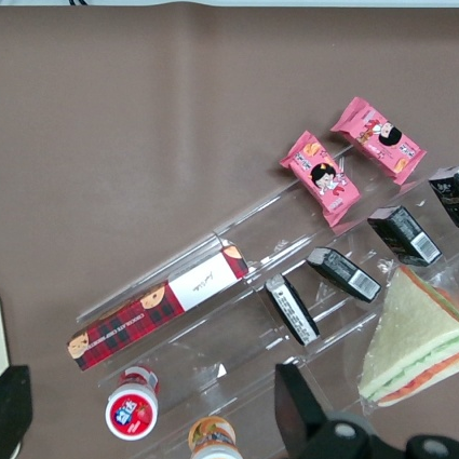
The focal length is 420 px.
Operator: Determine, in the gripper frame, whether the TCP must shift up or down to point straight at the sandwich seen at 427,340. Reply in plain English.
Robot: Go down.
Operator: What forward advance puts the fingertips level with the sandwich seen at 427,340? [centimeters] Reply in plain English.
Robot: Estimated 21.7 cm.
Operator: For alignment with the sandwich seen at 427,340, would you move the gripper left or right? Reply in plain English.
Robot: Looks like right.
